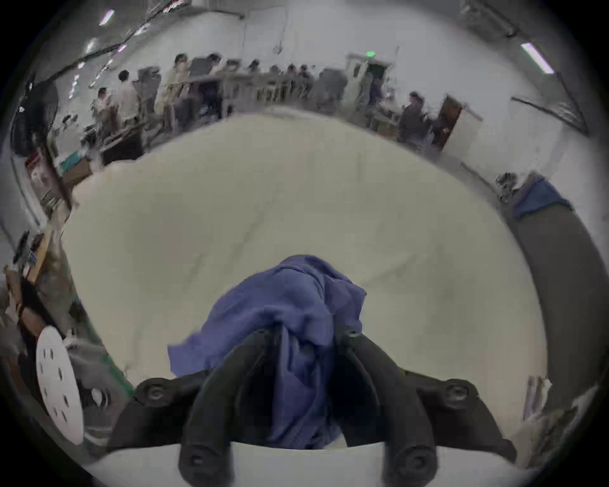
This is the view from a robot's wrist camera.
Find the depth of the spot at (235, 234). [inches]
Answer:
12.6 inches.
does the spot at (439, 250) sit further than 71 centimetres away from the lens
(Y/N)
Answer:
N.
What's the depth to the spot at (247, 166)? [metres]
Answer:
0.477 metres.
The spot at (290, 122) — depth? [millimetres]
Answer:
854 millimetres.
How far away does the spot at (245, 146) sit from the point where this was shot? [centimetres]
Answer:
56.5 centimetres.
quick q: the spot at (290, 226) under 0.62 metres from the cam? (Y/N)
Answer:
Y.
